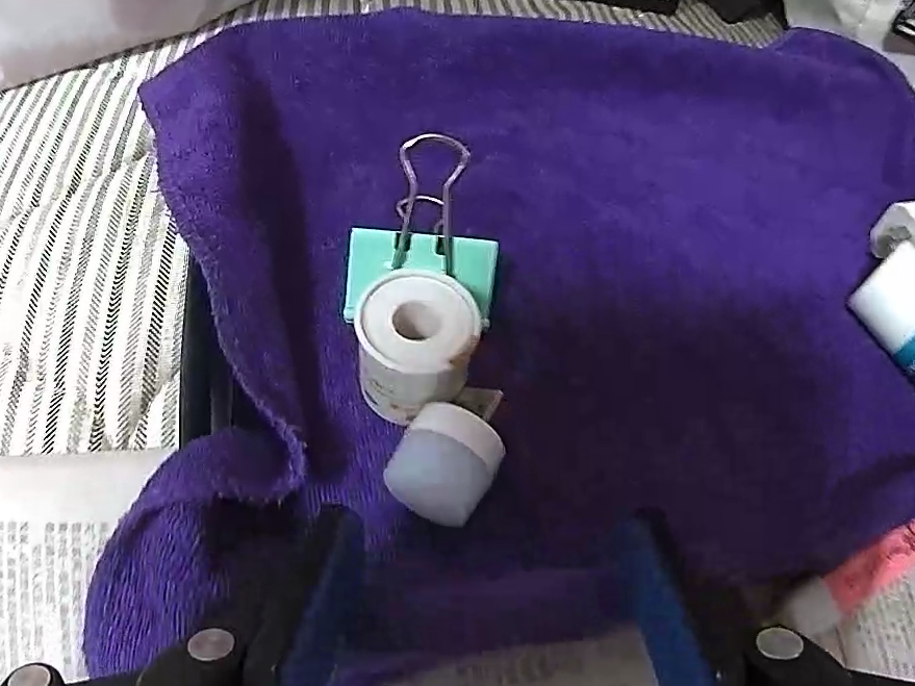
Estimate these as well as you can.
In the camera image, is the tape roll at (416, 334) up or down from the small bottle at (448, 469)? Return JSON. -> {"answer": "up"}
The direction from the purple towel at (661, 157) to the tape roll at (416, 334) in the image: down or up? Return JSON. -> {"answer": "down"}
Would the small bottle at (448, 469) be too wide to fit between fingers spread 1 centimeter apart? Return JSON. -> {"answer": true}
Which direction, right or left, would a robot push the purple towel at (661, 157) to get it to the tape roll at (416, 334)? Return JSON. -> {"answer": "left"}
In the picture, is the small bottle at (448, 469) further left or further right than the purple towel at (661, 157)? Return JSON. -> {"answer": "left"}
camera-relative depth of the small bottle at (448, 469) versus the purple towel at (661, 157): closer or farther? Return JSON. -> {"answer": "closer"}
In terms of distance from the camera, is the purple towel at (661, 157) closer or farther than the tape roll at (416, 334)? Return JSON. -> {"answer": "farther"}
